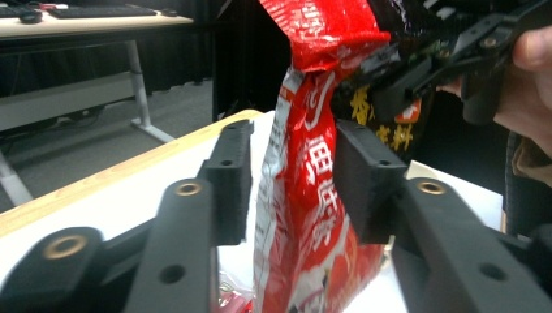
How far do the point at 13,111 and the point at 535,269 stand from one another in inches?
73.68

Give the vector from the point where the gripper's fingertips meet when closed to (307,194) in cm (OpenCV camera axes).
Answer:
(0.8, 2.0, 0.8)

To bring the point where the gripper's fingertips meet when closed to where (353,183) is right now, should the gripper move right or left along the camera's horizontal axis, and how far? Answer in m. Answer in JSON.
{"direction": "right", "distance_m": 0.021}

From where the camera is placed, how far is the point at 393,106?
16.3cm

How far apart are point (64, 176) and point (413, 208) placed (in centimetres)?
181.0

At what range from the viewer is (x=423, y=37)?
0.524ft

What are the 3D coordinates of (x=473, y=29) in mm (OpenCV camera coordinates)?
(116, -75, 164)

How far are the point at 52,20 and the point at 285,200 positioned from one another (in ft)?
4.694

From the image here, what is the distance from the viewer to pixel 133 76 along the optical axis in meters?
1.695

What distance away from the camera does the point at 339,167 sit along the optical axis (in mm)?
107

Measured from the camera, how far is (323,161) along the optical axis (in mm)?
117

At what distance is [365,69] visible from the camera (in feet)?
0.501

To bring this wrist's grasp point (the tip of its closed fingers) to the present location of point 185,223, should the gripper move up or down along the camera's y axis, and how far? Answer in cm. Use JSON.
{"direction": "down", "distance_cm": 1.9}

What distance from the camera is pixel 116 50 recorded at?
1.939 meters

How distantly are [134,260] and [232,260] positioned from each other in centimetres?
29.5

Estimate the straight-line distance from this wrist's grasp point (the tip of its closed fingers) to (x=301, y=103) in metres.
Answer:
0.016

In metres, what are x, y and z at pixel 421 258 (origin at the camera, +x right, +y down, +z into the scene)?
(0.035, 0.025, 0.068)

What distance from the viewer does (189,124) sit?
2.027 m

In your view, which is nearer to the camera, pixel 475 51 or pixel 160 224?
pixel 160 224

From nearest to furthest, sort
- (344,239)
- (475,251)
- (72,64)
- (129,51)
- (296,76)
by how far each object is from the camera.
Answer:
(475,251) < (296,76) < (344,239) < (129,51) < (72,64)

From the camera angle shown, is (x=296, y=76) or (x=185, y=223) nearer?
(x=185, y=223)

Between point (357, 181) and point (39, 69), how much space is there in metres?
2.158

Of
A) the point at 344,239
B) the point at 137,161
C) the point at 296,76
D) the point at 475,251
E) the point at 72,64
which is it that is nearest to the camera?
the point at 475,251

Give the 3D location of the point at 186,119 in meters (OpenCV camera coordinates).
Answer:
(-0.659, -0.277, 2.090)

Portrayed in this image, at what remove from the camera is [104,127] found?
1.937m

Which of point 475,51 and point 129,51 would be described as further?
point 129,51

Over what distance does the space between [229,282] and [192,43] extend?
252.7 cm
